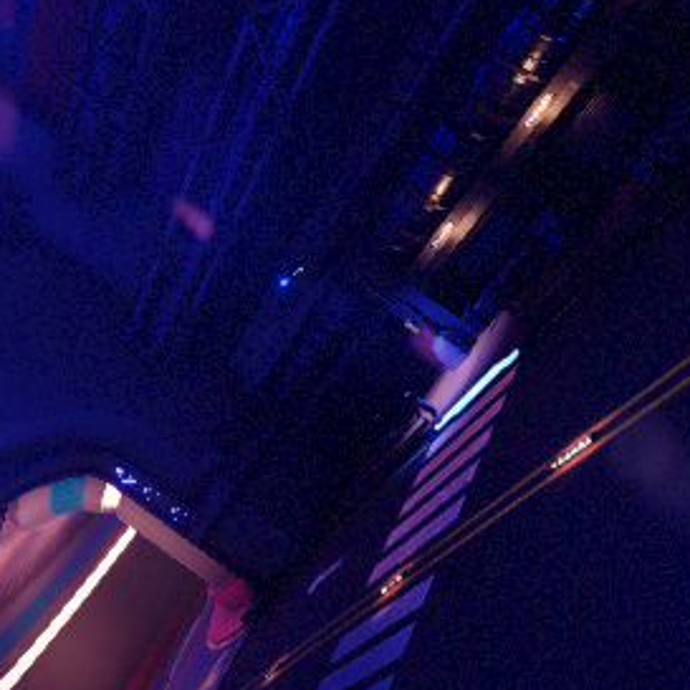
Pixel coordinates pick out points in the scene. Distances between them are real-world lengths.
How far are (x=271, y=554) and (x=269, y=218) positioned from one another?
13.3 meters

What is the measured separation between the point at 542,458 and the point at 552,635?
180 inches

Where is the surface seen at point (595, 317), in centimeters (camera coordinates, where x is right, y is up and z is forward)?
(506, 65, 1689)

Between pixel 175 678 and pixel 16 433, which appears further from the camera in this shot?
pixel 175 678

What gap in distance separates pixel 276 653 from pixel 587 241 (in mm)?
15221

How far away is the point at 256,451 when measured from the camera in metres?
32.2

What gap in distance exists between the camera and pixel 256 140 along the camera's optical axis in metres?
23.3

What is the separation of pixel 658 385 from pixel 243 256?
71.0ft

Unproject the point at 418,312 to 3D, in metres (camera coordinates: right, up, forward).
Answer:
(2.33, 1.19, 26.72)

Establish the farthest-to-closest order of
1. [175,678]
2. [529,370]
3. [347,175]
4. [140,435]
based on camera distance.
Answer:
[175,678] → [140,435] → [347,175] → [529,370]

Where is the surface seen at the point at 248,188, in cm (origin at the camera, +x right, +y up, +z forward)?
(-303, 493, 2455)

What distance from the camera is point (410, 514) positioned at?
68.3ft

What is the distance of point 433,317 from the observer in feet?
87.2

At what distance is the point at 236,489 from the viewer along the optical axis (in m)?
31.0

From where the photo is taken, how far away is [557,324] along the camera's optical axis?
1925cm

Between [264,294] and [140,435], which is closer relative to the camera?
[264,294]

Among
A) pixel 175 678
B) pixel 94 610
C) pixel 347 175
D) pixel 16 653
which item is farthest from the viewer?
pixel 94 610

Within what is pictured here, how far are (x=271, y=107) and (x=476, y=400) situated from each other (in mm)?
9867

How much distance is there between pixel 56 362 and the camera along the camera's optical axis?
3138 cm

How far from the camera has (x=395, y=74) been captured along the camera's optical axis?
21694 millimetres

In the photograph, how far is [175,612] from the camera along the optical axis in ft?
222

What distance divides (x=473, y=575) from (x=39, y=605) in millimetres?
53360

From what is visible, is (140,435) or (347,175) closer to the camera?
(347,175)
